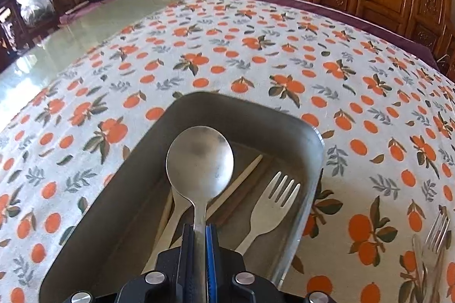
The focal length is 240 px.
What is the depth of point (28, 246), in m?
0.182
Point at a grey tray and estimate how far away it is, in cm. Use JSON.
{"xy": [107, 250], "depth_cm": 16.4}
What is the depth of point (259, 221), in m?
0.174
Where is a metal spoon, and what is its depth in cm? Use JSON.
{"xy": [199, 159], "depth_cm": 15.0}
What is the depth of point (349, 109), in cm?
24.0
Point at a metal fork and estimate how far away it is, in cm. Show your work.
Position in the image: (274, 205)
Opposite edges: (253, 208), (278, 224)
Size in the image = sqrt((278 - 253)^2 + (224 - 208)^2) = 30 px
Actual size: about 2.3 cm
Distance = focal length * actual size / size in the image = 240 * 2.3 / 30 = 18.4 cm
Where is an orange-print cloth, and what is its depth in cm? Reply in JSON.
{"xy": [335, 65], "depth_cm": 29.3}
